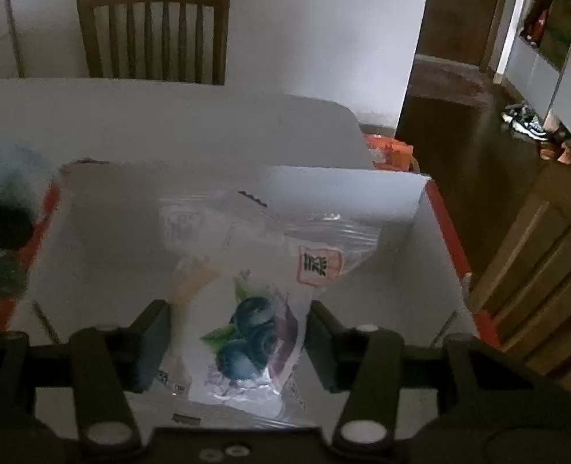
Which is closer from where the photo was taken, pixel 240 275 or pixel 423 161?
pixel 240 275

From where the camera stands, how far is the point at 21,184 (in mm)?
137

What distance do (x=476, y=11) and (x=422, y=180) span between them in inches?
113.20

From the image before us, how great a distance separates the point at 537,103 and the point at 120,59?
232.2 cm

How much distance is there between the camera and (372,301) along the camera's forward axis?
0.363m

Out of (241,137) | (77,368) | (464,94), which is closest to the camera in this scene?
(77,368)

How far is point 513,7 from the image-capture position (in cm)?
228.0

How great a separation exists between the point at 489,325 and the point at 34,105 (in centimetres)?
62.5

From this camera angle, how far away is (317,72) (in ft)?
4.107

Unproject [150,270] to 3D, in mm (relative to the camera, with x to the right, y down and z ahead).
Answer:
(-116, 34, 360)

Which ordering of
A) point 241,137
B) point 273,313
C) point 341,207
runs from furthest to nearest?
1. point 241,137
2. point 341,207
3. point 273,313

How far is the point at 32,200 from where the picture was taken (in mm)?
138

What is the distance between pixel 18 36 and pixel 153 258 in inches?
49.78

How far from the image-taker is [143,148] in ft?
1.595

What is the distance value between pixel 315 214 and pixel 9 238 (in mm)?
238

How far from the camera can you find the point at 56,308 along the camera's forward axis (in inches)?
10.80

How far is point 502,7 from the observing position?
7.827ft

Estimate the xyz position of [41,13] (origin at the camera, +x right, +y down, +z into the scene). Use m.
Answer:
(-0.752, -0.688, 1.073)

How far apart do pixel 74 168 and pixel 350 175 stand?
203 mm

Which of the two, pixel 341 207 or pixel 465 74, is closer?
pixel 341 207

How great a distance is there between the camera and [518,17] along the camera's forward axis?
229.2 cm

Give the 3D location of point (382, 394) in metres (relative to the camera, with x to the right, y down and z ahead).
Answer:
(0.018, 0.029, 0.071)

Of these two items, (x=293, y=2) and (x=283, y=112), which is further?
(x=293, y=2)
